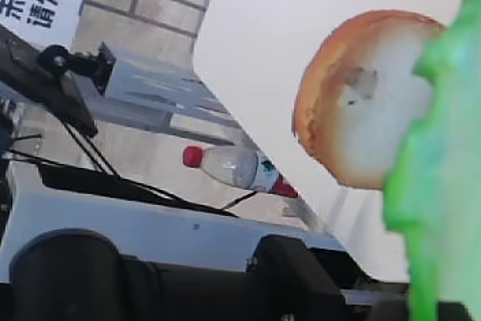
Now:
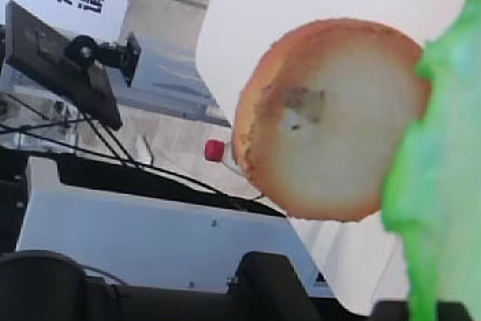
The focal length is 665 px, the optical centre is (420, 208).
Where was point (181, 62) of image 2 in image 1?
[151, 71]
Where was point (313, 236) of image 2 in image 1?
[335, 215]
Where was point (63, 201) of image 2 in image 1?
[50, 203]
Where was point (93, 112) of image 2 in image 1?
[70, 119]
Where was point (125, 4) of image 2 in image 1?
[76, 20]
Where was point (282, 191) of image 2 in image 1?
[335, 159]
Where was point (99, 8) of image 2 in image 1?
[48, 24]
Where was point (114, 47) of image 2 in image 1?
[87, 56]
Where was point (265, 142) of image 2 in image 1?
[326, 115]
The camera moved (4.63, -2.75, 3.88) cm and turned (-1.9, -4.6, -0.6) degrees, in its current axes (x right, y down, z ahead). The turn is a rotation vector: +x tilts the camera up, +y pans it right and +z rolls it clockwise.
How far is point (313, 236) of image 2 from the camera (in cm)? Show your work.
Match in image 1: (335, 215)
Lens distortion: small
Without the rotation = (335, 215) rotated by (1.9, 4.6, 0.6) degrees = (389, 192)
Parallax in x = 389 - 313 = 76 px
Pixels from centre = 389 - 420 = -31 px
Depth = (focal length * move right - pixels from centre * move ahead) / parallax = (665 * 4.63 - (-31) * 3.88) / 76 = (3078.95 - (-120.28)) / 76 = 3199.23 / 76 = 42.1 cm
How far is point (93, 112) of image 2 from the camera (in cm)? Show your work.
Match in image 1: (70, 119)
Lens distortion: small
Without the rotation = (70, 119) rotated by (1.9, 4.6, 0.6) degrees = (135, 97)
Parallax in x = 135 - 93 = 42 px
Pixels from centre = 135 - 420 = -285 px
Depth = (focal length * move right - pixels from centre * move ahead) / parallax = (665 * 4.63 - (-285) * 3.88) / 42 = (3078.95 - (-1105.8)) / 42 = 4184.75 / 42 = 99.6 cm
